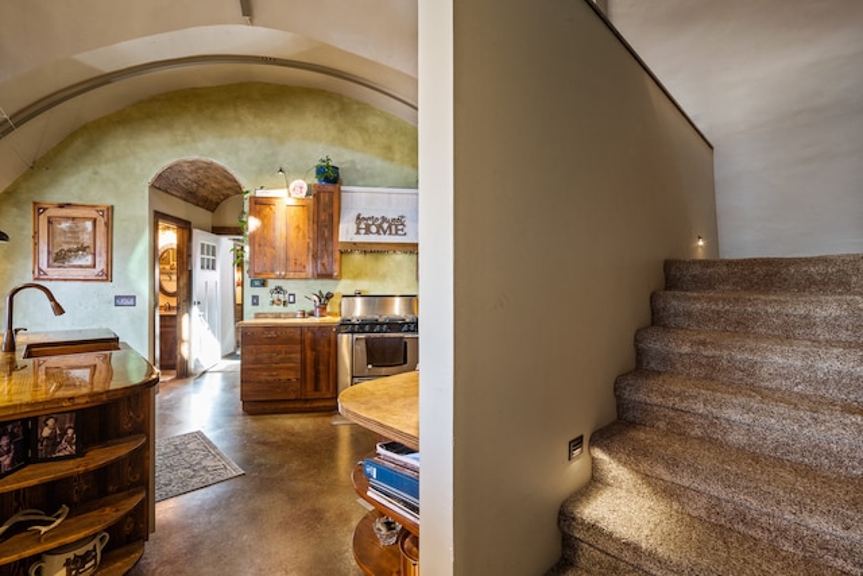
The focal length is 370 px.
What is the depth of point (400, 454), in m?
1.352
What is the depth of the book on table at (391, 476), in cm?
131.5
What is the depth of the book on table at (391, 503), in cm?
130.5
